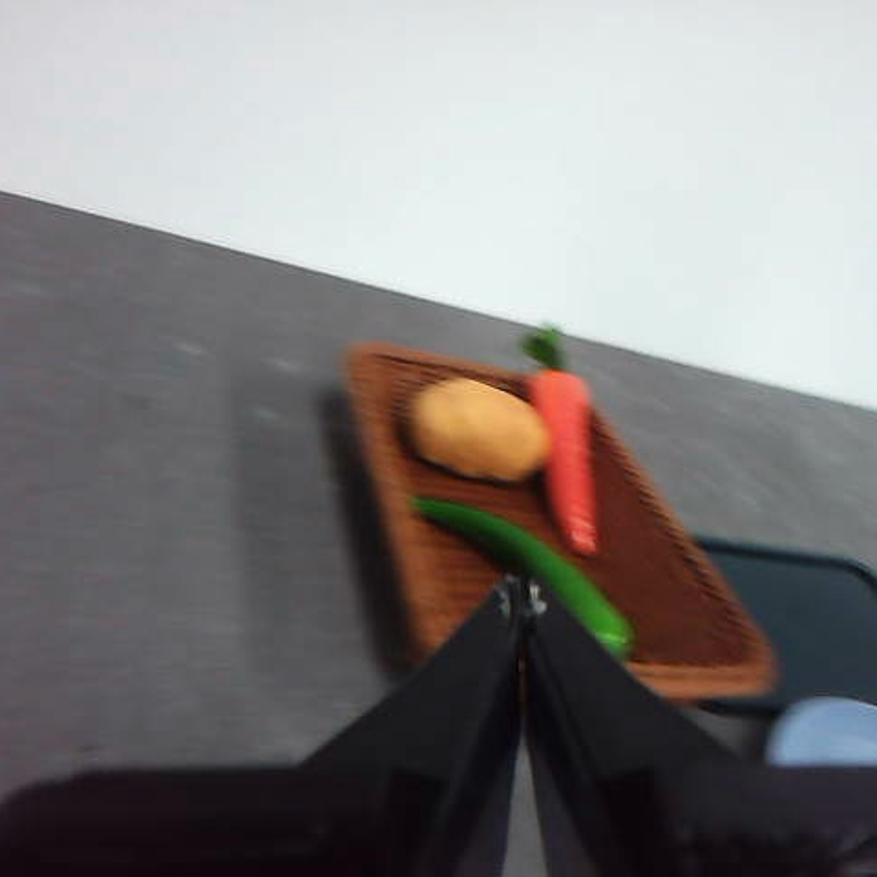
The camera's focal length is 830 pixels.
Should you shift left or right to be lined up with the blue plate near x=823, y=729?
Right
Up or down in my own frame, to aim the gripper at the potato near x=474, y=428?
Down
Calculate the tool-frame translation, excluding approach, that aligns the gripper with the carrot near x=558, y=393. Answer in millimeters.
25 mm to the right, then 100 mm down
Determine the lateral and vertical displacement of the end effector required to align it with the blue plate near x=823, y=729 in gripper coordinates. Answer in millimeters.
172 mm to the right, then 251 mm down
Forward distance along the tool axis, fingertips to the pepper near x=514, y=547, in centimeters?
30.1 cm
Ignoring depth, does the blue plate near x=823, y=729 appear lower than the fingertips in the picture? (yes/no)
Yes
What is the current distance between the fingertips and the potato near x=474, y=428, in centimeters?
39.2 cm
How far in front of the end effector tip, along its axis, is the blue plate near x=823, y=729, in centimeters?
27.4 cm
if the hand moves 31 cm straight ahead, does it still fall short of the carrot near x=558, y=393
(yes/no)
Yes
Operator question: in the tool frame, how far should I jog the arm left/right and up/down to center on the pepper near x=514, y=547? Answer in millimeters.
4 mm to the left, then 149 mm down
